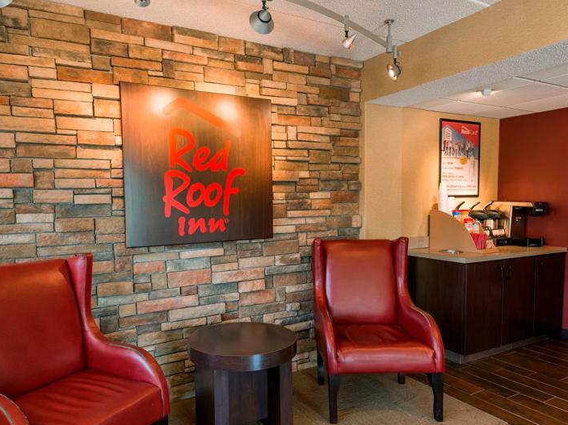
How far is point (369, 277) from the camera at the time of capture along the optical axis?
3170 mm

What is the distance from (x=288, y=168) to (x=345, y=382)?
1667mm

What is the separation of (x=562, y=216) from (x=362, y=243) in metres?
2.37

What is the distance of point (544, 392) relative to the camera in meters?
3.07

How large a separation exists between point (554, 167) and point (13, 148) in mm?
4648

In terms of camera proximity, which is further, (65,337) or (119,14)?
(119,14)

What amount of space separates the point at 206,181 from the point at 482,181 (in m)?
3.22

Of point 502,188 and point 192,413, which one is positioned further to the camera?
point 502,188

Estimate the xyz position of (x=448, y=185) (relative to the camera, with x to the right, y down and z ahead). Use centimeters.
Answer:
(164, -27, 444)

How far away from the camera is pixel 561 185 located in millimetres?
4353

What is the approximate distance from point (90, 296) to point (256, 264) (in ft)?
4.10

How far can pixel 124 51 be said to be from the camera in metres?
2.64

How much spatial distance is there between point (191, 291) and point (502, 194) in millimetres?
3650

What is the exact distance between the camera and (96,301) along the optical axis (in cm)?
257

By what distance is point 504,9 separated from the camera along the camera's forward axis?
2.61 metres

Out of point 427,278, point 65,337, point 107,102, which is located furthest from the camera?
point 427,278

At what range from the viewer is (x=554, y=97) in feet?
13.0

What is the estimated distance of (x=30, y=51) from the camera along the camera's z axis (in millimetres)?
2371

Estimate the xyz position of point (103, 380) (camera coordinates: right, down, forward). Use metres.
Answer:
(-0.89, 0.83, 2.02)

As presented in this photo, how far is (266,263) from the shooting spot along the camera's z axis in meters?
3.22

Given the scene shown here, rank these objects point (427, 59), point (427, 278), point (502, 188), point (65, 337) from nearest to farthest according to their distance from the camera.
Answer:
point (65, 337)
point (427, 59)
point (427, 278)
point (502, 188)

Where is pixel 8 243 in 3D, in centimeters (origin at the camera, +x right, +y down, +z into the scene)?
(-155, 17, 231)

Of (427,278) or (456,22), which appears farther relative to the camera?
(427,278)
